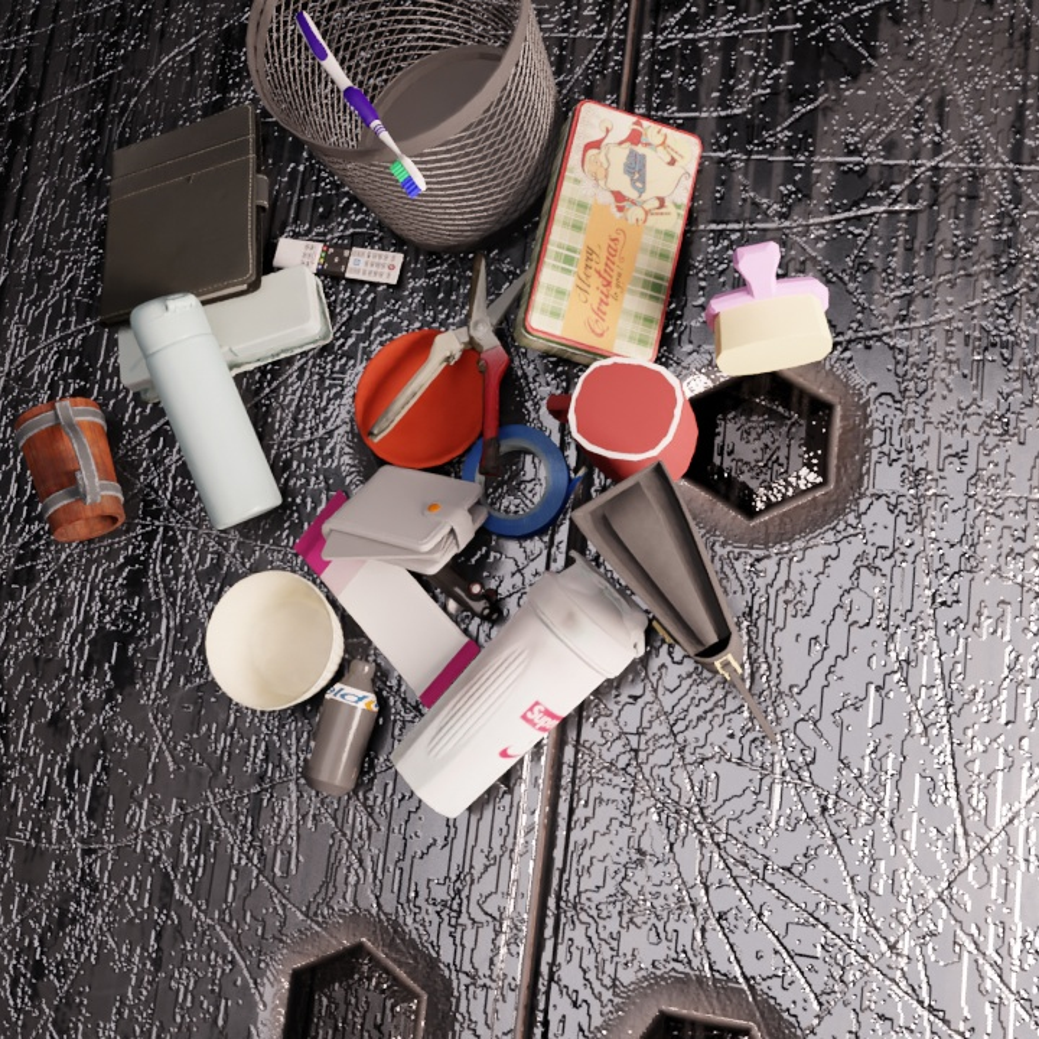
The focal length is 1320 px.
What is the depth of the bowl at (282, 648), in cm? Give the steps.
Edges: (272, 569), (272, 711)
True size across the view ~ 11.9 cm
Size in the image = 711 - 569 = 142 px
Depth = focal length * true size / size in the image = 1320 * 11.9 / 142 = 110.6 cm
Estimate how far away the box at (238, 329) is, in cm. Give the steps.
Edges: (119, 369), (326, 300)
True size across the view ~ 19.9 cm
Size in the image = sqrt((326 - 119)**2 + (369 - 300)**2) = 218 px
Depth = focal length * true size / size in the image = 1320 * 19.9 / 218 = 120.5 cm
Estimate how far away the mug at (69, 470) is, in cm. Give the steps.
Edges: (53, 401), (95, 538)
True size across the view ~ 12.9 cm
Size in the image = sqrt((95 - 53)**2 + (538 - 401)**2) = 143 px
Depth = focal length * true size / size in the image = 1320 * 12.9 / 143 = 119.1 cm
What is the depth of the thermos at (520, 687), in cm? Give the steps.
Edges: (416, 794), (619, 591)
True size across the view ~ 22.4 cm
Size in the image = sqrt((619 - 416)**2 + (794 - 591)**2) = 287 px
Depth = focal length * true size / size in the image = 1320 * 22.4 / 287 = 103.0 cm
